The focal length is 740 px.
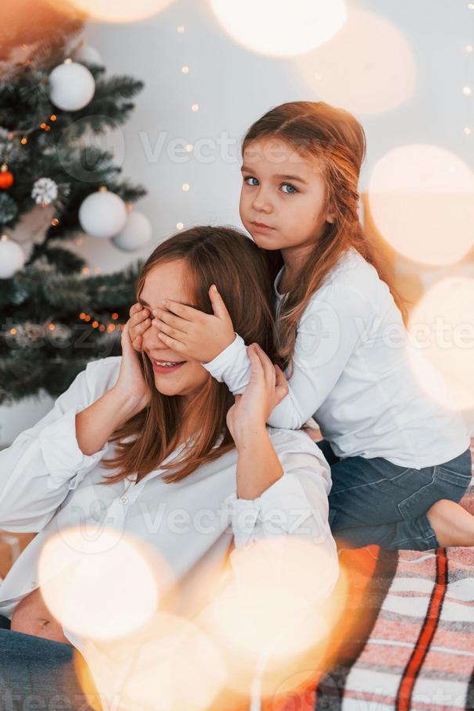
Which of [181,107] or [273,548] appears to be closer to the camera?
[273,548]

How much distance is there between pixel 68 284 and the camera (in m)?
2.25

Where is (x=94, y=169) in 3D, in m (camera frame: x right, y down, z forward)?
(-0.43, -0.57, 2.25)

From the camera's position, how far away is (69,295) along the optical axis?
222 centimetres

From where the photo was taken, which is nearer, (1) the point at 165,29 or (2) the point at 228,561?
(2) the point at 228,561

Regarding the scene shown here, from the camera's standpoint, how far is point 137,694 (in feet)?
3.05

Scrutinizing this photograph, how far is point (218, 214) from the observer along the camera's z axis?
9.38ft

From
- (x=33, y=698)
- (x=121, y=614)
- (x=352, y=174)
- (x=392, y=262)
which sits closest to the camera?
(x=33, y=698)

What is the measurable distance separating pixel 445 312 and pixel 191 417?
163 centimetres

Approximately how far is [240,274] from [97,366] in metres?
0.33

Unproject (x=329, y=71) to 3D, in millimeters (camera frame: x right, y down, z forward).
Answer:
(333, -1018, 2648)

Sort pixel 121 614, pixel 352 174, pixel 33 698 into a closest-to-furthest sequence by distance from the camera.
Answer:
pixel 33 698 → pixel 121 614 → pixel 352 174

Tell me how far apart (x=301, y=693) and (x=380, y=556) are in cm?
39

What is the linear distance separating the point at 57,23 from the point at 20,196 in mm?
497

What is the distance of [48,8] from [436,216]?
1418mm

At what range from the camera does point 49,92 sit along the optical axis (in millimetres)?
2103

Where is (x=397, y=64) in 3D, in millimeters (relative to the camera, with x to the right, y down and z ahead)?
(562, -1021, 2591)

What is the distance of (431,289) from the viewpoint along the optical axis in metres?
2.63

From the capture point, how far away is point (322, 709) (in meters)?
0.89

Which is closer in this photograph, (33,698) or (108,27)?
(33,698)

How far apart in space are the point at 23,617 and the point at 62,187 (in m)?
1.34

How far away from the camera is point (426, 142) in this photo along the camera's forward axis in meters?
2.63

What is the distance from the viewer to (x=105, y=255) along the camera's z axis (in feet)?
9.54
